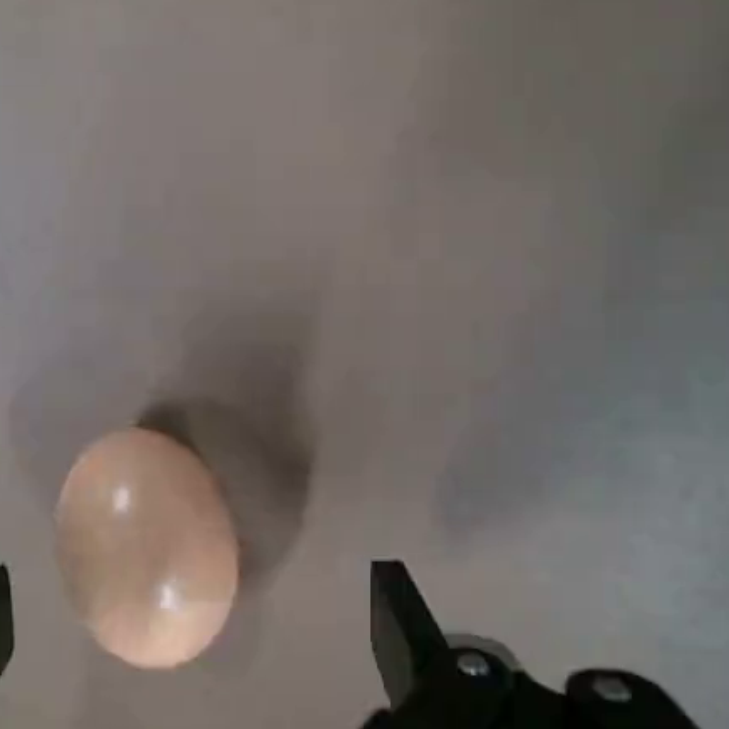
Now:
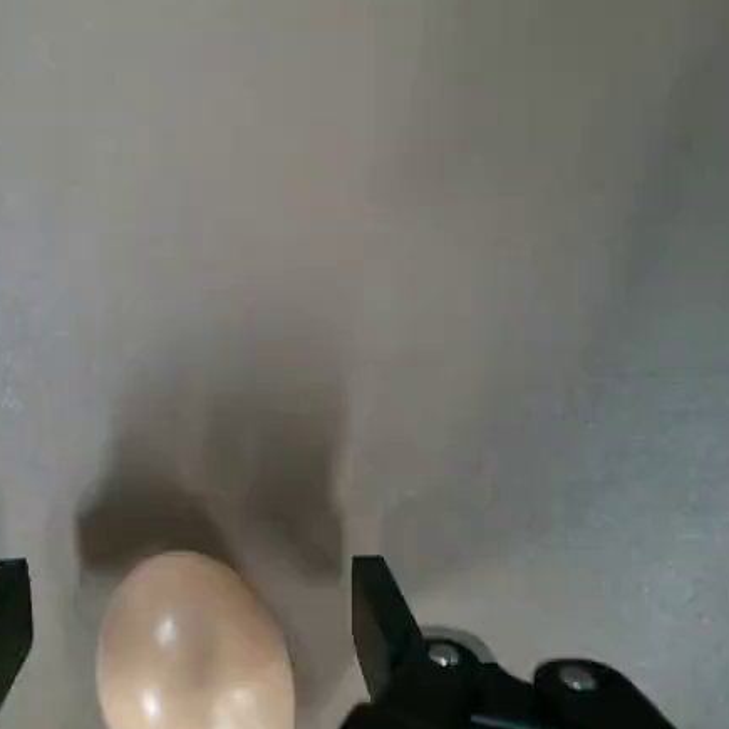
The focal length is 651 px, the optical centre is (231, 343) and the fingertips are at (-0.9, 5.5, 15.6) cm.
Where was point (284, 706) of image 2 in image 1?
[227, 579]
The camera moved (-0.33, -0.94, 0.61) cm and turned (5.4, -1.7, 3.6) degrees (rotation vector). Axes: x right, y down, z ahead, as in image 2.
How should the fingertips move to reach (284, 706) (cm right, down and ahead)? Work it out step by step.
In image 1: (227, 579)
Lens distortion: small
With the camera's turn undone = (227, 579) rotated by (-5.4, 1.7, -3.6) degrees = (264, 650)
Parallax in y = 650 - 706 = -56 px
Pixels from centre = 650 - 343 = 307 px
Depth = (focal length × move down - pixels from centre × move ahead) / parallax = (651 × (-0.94) - 307 × 0.61) / (-56) = (-611.94 - 187.27) / (-56) = -799.21 / (-56) = 14.3 cm
Right of the camera = (x - centre x) × depth / focal length = (284 - 231) × 14.3 / 651 = 1.2 cm
Down from the camera = (y - centre y) × depth / focal length = (706 - 343) × 14.3 / 651 = 8.0 cm
Offset = (right, down, depth) - fingertips = (1.2, 8.0, 14.3) - (-0.9, 5.5, 15.6) = (2.1, 2.5, -1.3) cm
If I closed now, would that point be between the fingertips? no
